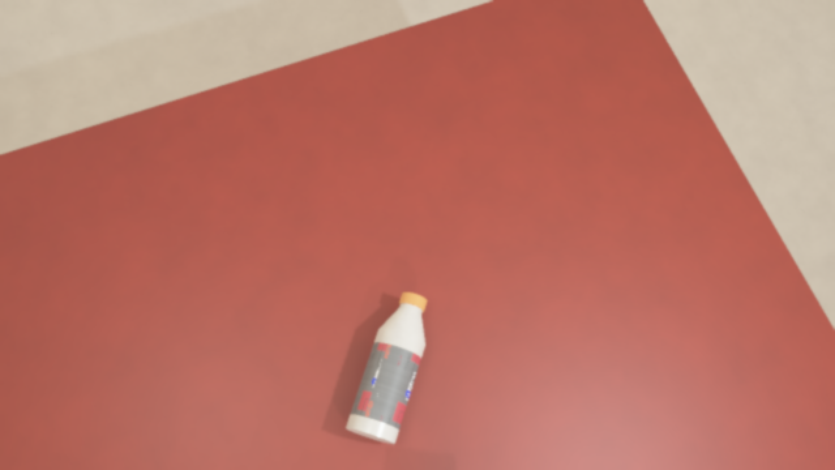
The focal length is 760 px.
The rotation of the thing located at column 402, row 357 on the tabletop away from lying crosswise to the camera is 73 degrees.
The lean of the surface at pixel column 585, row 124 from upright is 90 degrees.
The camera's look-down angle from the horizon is 70 degrees.
